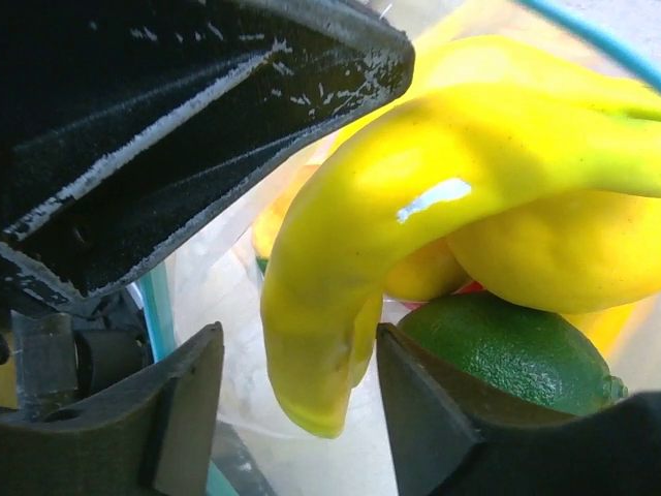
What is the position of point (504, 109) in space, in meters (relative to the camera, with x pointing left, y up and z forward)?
(-0.035, 0.028, 0.092)

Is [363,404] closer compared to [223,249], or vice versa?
[363,404]

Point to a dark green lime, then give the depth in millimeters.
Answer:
[509,346], 147 millimeters

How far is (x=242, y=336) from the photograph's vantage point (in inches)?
14.22

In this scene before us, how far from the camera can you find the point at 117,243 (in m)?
0.082

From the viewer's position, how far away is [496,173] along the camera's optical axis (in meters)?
0.093

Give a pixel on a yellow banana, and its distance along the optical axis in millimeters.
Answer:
[438, 186], 94 millimeters

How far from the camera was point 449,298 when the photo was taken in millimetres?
177

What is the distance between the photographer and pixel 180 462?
0.090 metres

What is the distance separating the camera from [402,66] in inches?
3.51

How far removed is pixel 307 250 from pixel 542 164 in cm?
5.4

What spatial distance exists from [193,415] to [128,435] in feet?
0.127

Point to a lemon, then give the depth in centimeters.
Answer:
(602, 248), 11.9 centimeters

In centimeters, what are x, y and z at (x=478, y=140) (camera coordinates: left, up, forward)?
(-2.9, 2.2, 9.2)

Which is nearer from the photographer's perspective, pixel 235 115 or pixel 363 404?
pixel 235 115

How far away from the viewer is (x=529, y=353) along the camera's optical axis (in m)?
0.144

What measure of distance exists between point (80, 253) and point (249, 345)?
0.291 metres

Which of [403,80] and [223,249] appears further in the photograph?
[223,249]

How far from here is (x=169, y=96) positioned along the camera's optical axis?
0.068 metres

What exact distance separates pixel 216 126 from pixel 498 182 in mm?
57
